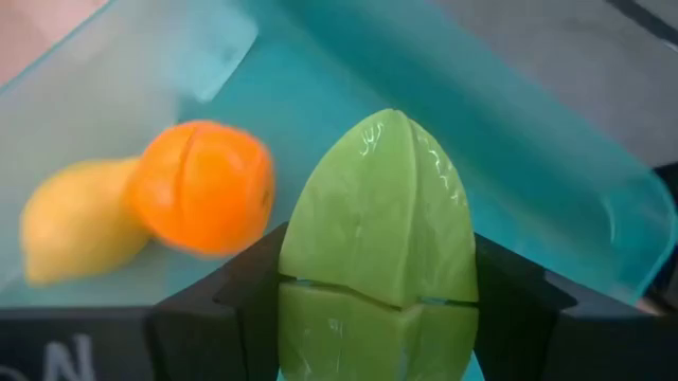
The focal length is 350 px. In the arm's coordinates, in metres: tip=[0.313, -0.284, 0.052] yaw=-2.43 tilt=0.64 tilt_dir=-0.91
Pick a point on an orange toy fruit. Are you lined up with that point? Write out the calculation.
Orange toy fruit: at (201, 189)
Where the gripper would land if lowered vertically: (371, 245)
Offset right in the picture: about -0.059 m
Offset up in the picture: about 0.020 m
Picture right, in the arm's axes = (cos(yaw), sin(yaw)) = (cos(-2.43), sin(-2.43)) = (-0.757, -0.653)
Picture up, in the arm's axes = (-sin(yaw), cos(yaw)) = (0.653, -0.757)
Move = offset right * picture right + offset up * picture up = -0.059 * (-0.757, -0.653) + 0.020 * (0.653, -0.757) = (0.058, 0.023) m
New position = tip + move = (0.313, -0.284) + (0.058, 0.023) = (0.371, -0.261) m
Distance to move = sqrt(0.058^2 + 0.023^2) = 0.062 m
Lined up (within 0.02 m)? 0.062 >= 0.02, so no
